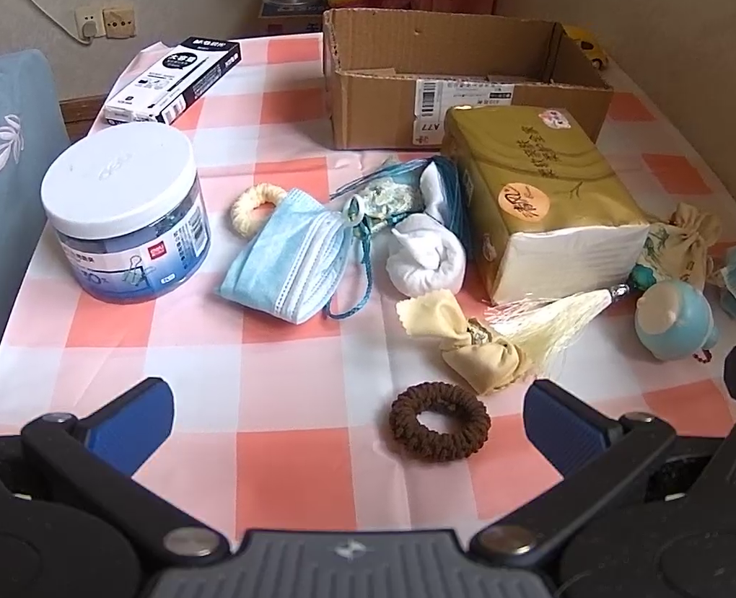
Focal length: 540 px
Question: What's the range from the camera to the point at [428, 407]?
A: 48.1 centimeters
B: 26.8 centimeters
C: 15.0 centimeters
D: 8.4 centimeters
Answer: B

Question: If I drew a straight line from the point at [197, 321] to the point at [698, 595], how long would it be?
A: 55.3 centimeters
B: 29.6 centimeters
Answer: B

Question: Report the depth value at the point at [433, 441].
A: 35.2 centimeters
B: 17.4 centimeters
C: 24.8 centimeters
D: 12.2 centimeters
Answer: C

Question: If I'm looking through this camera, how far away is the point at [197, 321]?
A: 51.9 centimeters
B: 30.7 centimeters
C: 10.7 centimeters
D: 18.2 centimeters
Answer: B

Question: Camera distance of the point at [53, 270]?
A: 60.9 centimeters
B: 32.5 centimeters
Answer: B

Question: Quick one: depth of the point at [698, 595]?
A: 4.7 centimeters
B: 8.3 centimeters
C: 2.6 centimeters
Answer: A

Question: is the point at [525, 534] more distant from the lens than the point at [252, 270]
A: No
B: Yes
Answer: A

